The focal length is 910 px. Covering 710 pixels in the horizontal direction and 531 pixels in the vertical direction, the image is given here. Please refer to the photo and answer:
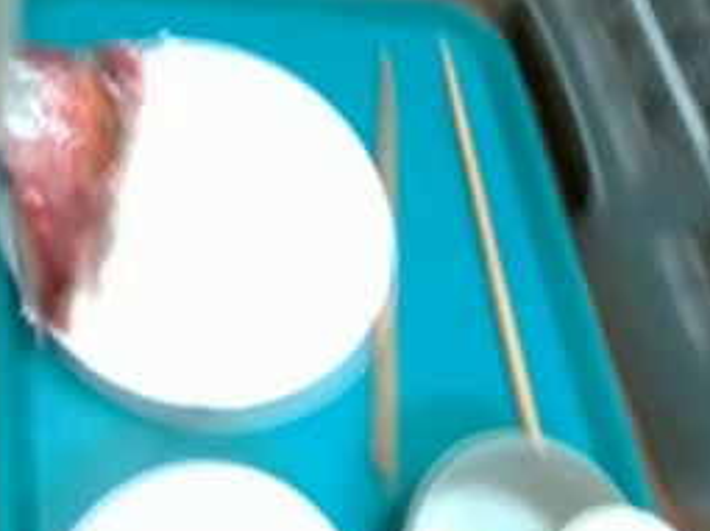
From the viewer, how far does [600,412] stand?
1.566 ft

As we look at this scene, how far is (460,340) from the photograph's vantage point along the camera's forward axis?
471 millimetres

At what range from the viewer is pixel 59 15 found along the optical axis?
45.4cm

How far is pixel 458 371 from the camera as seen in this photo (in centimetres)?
46.3

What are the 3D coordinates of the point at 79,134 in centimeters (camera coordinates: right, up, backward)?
(-12.4, 5.9, -39.9)

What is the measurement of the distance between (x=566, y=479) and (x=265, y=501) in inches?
5.84

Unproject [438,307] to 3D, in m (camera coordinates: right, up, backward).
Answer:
(0.043, -0.021, -0.473)

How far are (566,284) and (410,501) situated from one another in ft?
0.499

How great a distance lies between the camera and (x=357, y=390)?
43.8 centimetres

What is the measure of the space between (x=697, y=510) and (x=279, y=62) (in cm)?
32.2

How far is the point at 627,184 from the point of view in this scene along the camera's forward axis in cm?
49.5

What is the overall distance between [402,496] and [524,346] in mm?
110

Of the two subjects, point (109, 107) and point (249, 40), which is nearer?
point (109, 107)

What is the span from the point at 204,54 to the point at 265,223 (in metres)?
0.093

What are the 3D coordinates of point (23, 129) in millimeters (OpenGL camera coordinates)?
(-147, 60, -392)

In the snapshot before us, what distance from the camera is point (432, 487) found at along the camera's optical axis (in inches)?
16.16

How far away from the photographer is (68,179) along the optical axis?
0.390 metres

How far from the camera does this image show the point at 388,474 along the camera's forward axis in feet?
1.400

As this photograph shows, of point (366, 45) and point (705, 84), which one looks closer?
point (366, 45)

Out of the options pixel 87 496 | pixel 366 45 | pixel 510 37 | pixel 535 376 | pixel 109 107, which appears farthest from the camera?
pixel 510 37

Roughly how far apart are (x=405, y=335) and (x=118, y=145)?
0.169 metres

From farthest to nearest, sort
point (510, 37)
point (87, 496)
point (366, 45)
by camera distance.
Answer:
point (510, 37)
point (366, 45)
point (87, 496)

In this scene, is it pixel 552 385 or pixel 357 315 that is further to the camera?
pixel 552 385
